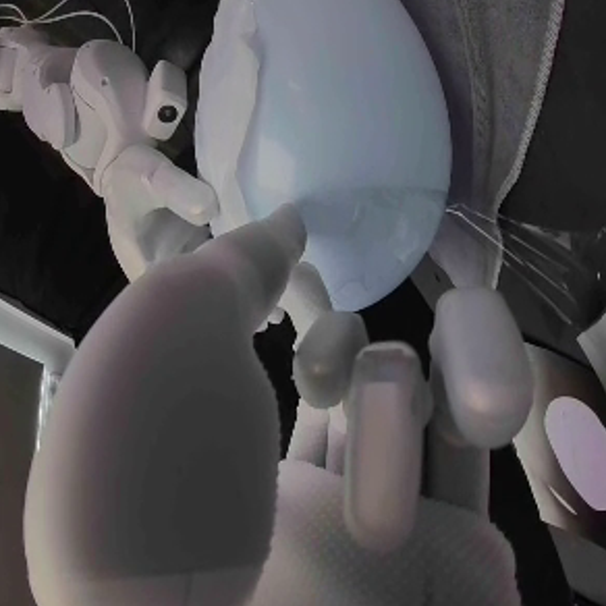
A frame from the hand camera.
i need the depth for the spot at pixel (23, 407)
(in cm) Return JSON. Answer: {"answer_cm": 95.4}
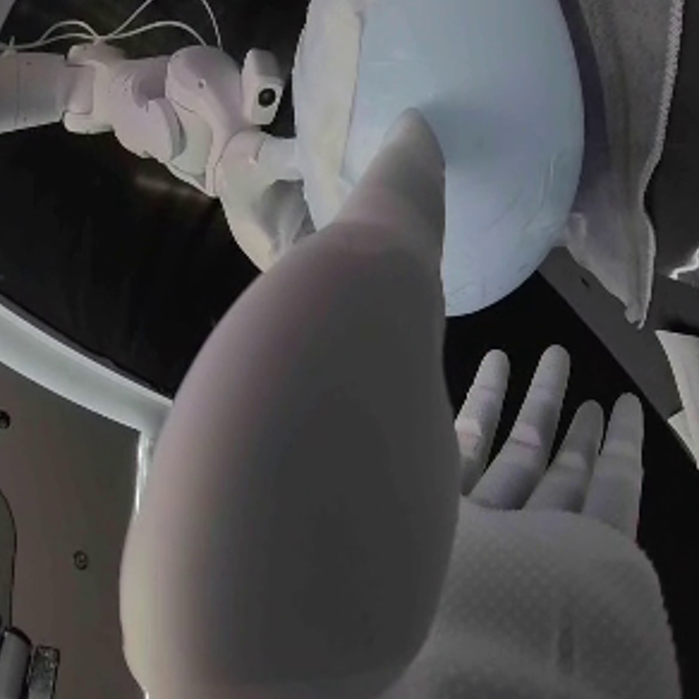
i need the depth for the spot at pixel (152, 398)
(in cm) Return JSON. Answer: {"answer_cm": 163.1}
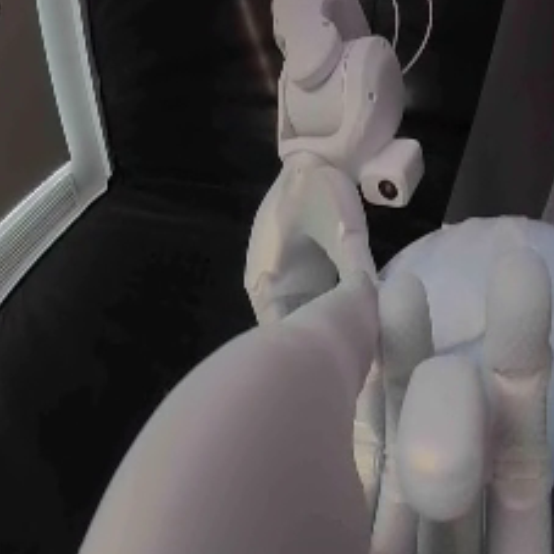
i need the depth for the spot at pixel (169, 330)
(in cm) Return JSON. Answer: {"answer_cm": 107.5}
